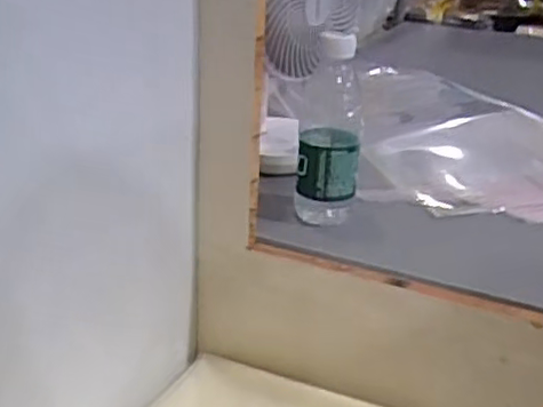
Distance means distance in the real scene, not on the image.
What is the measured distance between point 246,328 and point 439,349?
166 mm

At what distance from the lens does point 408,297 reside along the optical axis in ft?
1.93

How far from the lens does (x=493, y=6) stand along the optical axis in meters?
1.71

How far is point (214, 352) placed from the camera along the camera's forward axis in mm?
695

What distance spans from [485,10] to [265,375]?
1331mm

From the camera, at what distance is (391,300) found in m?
0.59

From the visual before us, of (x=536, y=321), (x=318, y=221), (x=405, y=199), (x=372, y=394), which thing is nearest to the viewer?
(x=536, y=321)

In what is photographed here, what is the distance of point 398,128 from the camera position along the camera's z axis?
0.97 m

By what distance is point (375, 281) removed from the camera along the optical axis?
601mm

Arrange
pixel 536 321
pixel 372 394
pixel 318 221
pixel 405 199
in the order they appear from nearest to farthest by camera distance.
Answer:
pixel 536 321 → pixel 372 394 → pixel 318 221 → pixel 405 199

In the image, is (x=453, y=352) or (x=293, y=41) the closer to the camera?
(x=453, y=352)

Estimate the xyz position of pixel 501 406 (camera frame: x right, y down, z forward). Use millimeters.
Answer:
(183, 162, 581)

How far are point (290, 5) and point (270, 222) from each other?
22.3 centimetres

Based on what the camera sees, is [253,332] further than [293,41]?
No

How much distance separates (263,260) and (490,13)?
4.278 ft

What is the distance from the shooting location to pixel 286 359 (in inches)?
25.02

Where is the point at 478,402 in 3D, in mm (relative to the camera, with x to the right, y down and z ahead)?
(167, 161, 588)

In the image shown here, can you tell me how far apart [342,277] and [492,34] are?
4.118 feet

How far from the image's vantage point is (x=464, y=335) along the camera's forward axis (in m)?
0.58

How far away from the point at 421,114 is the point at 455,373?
506mm

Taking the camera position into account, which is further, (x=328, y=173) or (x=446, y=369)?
(x=328, y=173)

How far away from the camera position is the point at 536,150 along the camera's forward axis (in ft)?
3.01

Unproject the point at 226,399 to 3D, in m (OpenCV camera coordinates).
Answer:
(-0.039, 0.171, 0.627)
